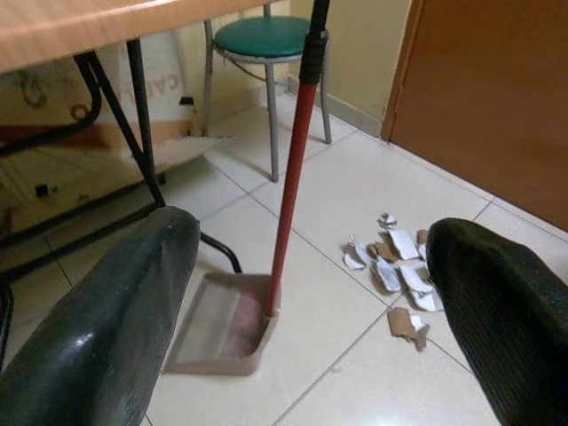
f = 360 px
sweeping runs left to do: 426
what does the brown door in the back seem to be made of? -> wood, by the look of it
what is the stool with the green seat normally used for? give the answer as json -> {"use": "sitting on"}
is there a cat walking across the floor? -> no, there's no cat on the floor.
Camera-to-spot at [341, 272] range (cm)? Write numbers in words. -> ninety-eight centimetres
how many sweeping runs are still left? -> 426 runs
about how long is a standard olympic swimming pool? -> 50 metres
